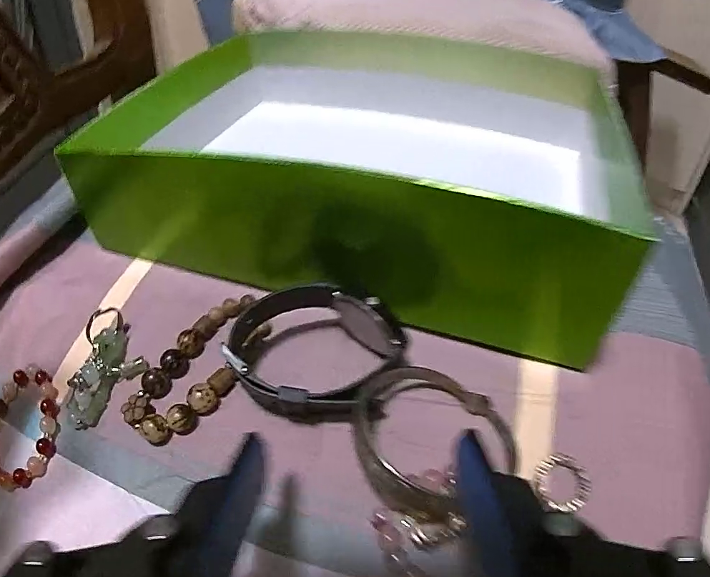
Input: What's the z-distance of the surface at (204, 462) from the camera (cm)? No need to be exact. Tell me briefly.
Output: The distance from the camera to the surface at (204, 462) is 15 cm.
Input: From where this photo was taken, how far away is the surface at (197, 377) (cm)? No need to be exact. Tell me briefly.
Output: The range from the camera to the surface at (197, 377) is 18 cm.
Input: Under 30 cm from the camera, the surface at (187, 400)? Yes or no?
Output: Yes.
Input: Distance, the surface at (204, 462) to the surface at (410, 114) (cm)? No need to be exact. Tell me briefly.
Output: The estimated distance from the surface at (410, 114) to the surface at (204, 462) is 29 cm.
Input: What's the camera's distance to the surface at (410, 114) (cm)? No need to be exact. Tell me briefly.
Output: The depth of the surface at (410, 114) is 33 cm.
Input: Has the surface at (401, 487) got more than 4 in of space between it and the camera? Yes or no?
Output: Yes.
